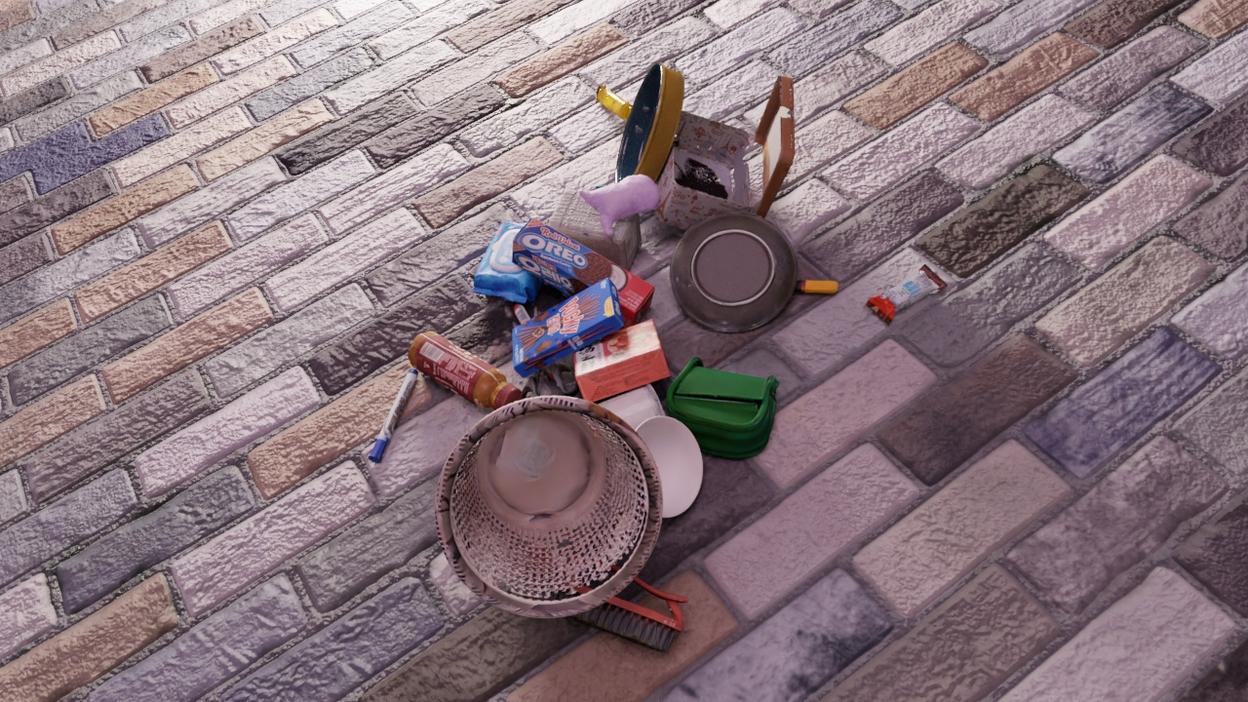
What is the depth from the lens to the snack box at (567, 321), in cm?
118.5
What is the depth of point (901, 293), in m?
1.191
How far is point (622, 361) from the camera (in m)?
1.135
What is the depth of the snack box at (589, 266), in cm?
125.6
